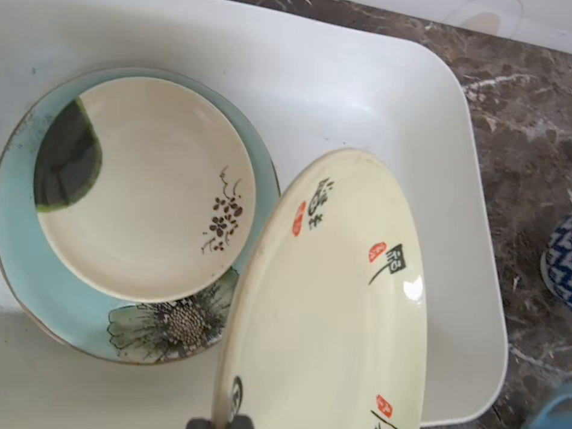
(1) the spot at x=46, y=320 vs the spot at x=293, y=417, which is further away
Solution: The spot at x=46, y=320
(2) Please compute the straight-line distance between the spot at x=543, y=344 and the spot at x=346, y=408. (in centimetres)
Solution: 32.9 cm
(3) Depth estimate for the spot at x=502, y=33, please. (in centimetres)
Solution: 53.5 cm
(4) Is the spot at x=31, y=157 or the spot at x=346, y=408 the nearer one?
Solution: The spot at x=346, y=408
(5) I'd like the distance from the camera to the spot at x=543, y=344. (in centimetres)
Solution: 43.0 cm
